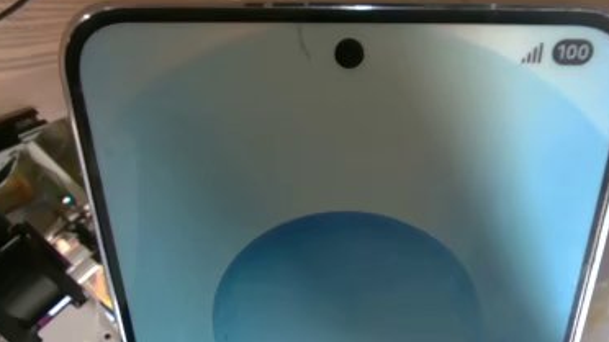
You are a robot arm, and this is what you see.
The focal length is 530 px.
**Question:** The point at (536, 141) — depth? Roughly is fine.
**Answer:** Around 67 mm.

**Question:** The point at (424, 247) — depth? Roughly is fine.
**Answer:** Around 73 mm.

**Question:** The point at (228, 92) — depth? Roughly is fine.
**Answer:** Around 69 mm.

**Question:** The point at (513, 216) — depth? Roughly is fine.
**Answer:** Around 70 mm.

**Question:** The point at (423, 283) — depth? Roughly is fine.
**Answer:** Around 75 mm.

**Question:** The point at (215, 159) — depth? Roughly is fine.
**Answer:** Around 72 mm.

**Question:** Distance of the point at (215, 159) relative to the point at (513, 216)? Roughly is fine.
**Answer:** Around 41 mm.

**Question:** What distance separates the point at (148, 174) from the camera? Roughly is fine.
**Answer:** Around 74 mm.

